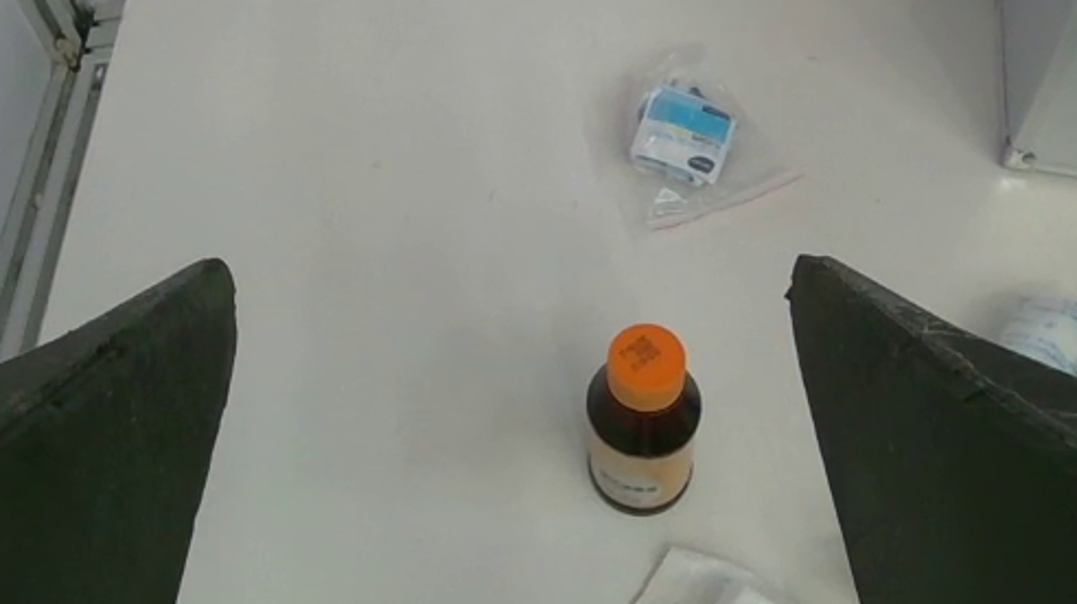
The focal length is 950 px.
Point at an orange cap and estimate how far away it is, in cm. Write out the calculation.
Location: (644, 351)
Endpoints: (646, 324), (646, 410)
Size in the image = 410 - 324 = 86 px
Physical size ≈ 3.0 cm
Distance = focal length · physical size / size in the image = 950 · 3.0 / 86 = 33.1 cm
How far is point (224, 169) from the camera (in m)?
0.546
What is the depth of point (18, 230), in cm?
56.5
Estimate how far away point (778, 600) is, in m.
0.364
